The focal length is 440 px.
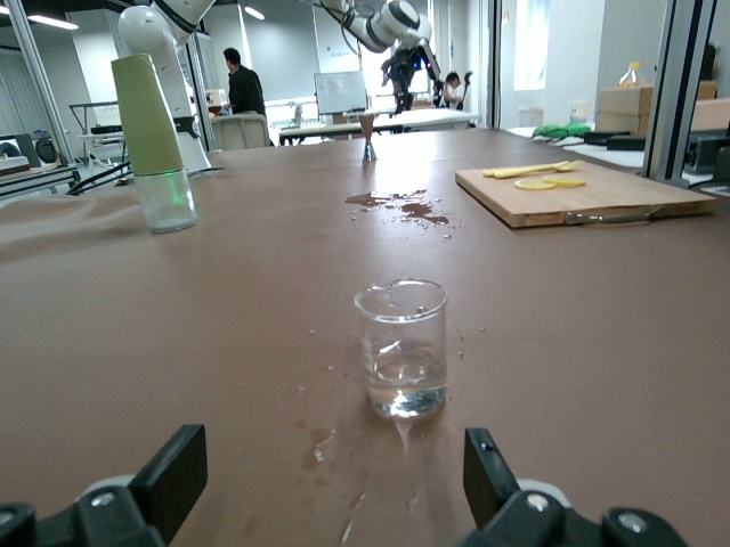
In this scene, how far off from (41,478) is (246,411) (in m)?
0.097

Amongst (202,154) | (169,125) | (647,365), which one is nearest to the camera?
(647,365)

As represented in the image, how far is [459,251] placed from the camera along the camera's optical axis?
0.459 m

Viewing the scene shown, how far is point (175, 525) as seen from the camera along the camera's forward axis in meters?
0.125

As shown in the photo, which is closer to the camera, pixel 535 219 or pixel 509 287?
pixel 509 287

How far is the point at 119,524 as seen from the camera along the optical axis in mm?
91

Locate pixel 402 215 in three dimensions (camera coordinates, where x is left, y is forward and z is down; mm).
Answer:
(-47, 609, -82)

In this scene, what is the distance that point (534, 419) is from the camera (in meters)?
0.219

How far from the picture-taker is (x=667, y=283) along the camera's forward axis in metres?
0.349

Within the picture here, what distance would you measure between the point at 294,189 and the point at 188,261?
1.308ft

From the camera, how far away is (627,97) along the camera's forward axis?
1.145m

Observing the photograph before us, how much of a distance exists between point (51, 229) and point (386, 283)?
1.995ft

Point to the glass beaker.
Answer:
(400, 347)

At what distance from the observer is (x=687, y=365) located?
0.248 m

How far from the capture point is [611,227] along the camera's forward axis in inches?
19.28

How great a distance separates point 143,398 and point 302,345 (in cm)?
10.2

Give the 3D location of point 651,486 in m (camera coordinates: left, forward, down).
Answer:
(-0.115, 0.177, 0.085)

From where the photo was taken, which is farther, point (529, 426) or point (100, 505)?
point (529, 426)
